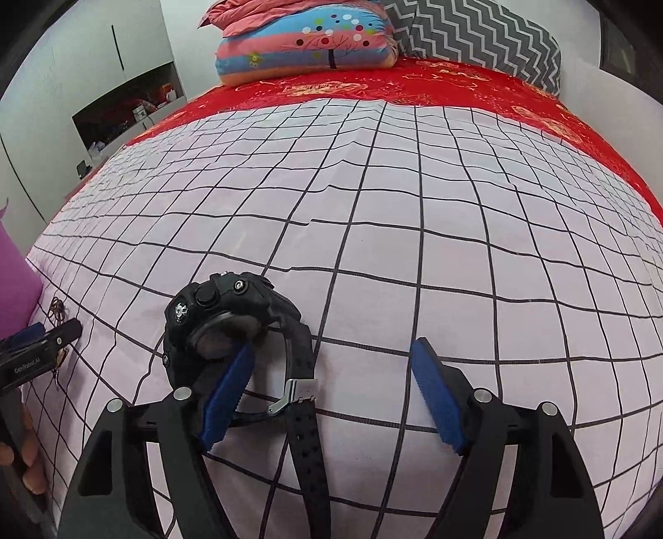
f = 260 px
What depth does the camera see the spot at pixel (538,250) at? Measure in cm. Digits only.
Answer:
13.6
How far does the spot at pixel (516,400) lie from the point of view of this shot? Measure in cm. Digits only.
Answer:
8.7
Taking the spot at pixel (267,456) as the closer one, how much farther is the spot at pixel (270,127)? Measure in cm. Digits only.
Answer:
21.3
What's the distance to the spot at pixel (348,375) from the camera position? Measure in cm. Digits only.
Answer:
10.9
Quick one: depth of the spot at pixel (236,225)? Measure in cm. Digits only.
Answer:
17.6
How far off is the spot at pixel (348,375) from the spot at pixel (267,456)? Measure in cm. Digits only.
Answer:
5.3
